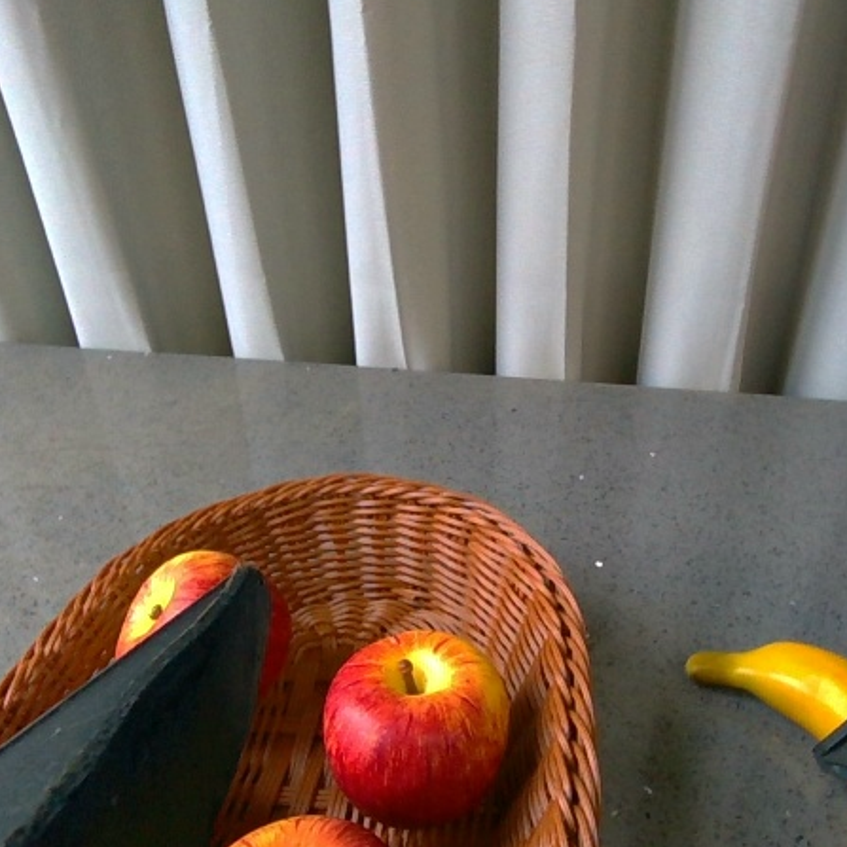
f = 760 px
If the camera pans right, will the banana drift toward the middle of the frame? Format: JSON
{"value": "yes"}
When passing the banana over to the red apple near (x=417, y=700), does the object travel leftward in the photo? Format: JSON
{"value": "yes"}
